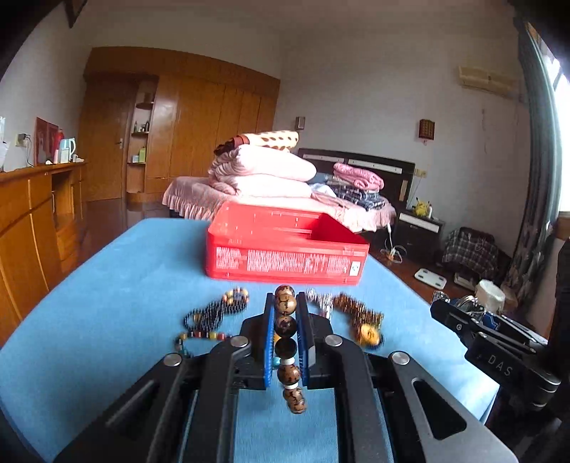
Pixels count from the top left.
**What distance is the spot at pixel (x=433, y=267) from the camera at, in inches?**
72.6

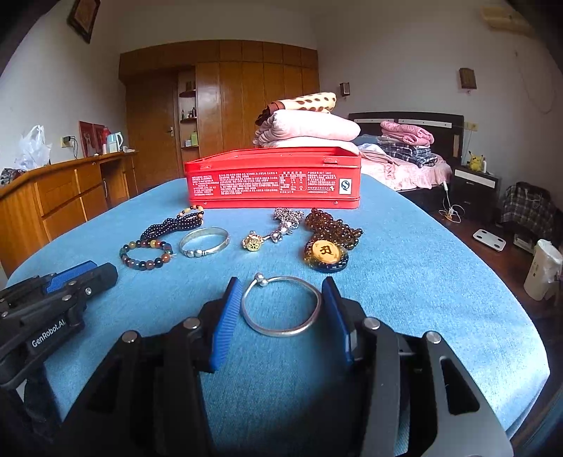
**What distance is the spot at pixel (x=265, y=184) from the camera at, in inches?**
10.7

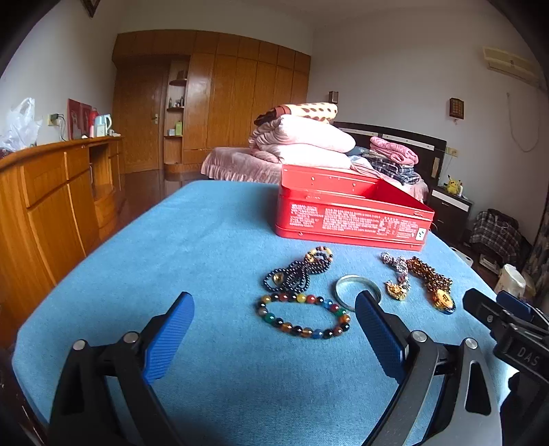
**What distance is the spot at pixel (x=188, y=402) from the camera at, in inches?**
3.3

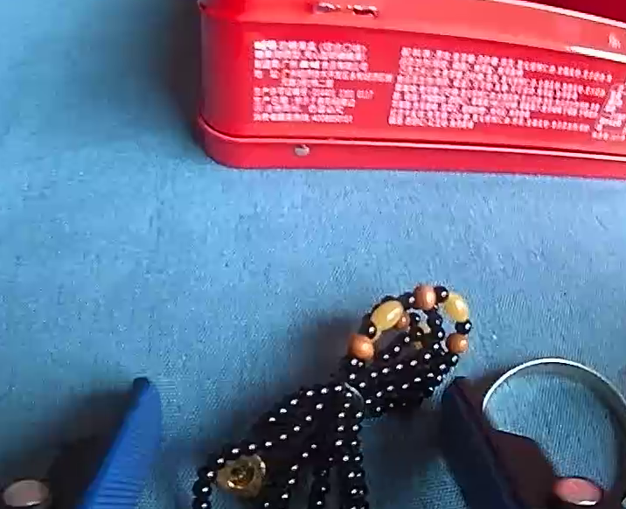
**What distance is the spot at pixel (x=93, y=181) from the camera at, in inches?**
6.7

